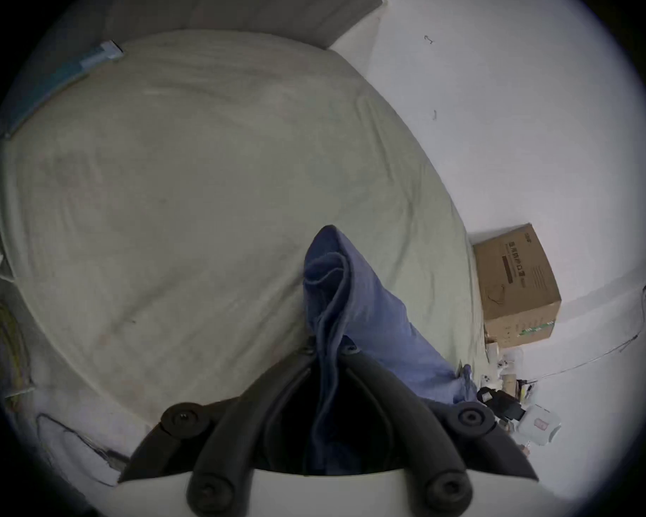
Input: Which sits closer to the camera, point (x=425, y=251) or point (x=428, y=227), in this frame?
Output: Point (x=425, y=251)
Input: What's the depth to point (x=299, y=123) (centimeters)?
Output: 21.7 centimetres
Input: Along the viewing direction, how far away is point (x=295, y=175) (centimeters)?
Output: 18.5 centimetres
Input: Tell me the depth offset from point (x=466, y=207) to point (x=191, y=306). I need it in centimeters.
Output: -92.3 centimetres
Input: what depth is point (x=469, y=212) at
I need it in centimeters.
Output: 103.7 centimetres
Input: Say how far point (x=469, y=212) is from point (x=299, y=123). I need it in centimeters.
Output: 127.1 centimetres
